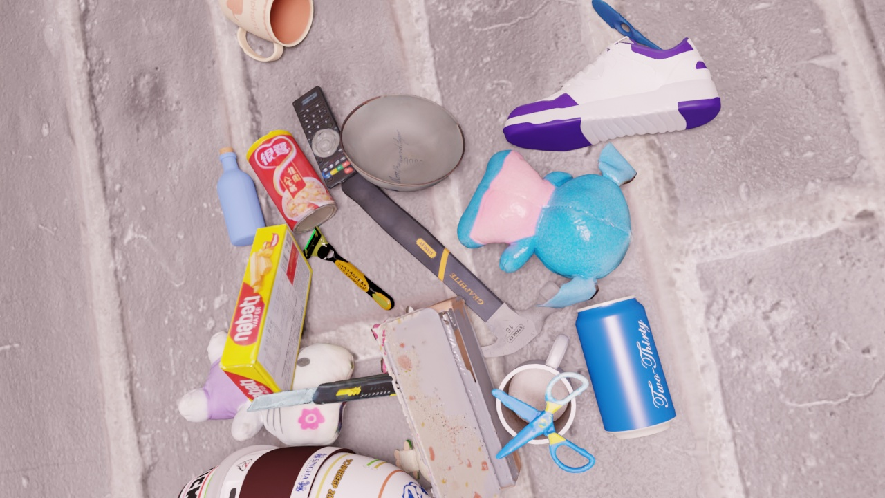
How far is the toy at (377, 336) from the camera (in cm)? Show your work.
Edges: (412, 307), (381, 372)
Real span across the line of sight ≈ 8.7 cm
Span in the image = √((412 − 381)² + (372 − 307)²) = 72 px
Focal length ≈ 630 px
Depth = focal length × real span / span in the image = 630 × 8.7 / 72 = 76.1 cm
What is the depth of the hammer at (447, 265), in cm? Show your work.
Edges: (340, 185), (541, 330)
Real span across the line of sight ≈ 30.7 cm
Span in the image = √((541 − 340)² + (330 − 185)²) = 248 px
Depth = focal length × real span / span in the image = 630 × 30.7 / 248 = 78.0 cm
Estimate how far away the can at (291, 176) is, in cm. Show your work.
Edges: (263, 136), (319, 225)
Real span across the line of sight ≈ 13.6 cm
Span in the image = √((319 − 263)² + (225 − 136)²) = 105 px
Depth = focal length × real span / span in the image = 630 × 13.6 / 105 = 81.6 cm
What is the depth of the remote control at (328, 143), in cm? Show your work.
Edges: (306, 92), (342, 181)
Real span across the line of sight ≈ 12.5 cm
Span in the image = √((342 − 306)² + (181 − 92)²) = 96 px
Depth = focal length × real span / span in the image = 630 × 12.5 / 96 = 82.0 cm
